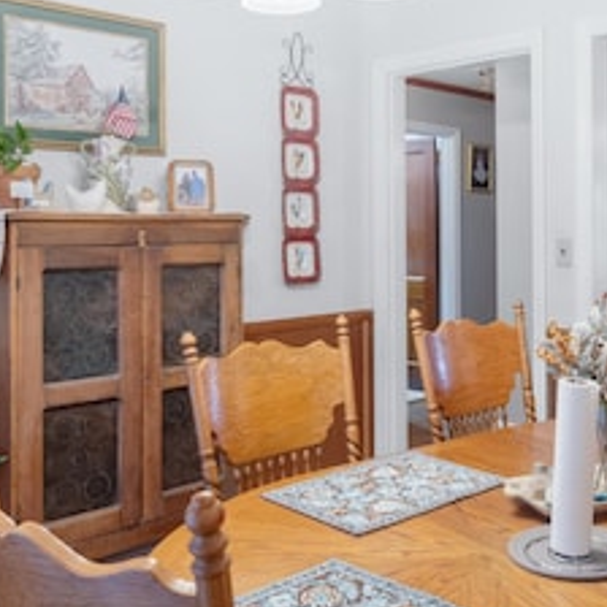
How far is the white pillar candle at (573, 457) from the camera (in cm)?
126.1
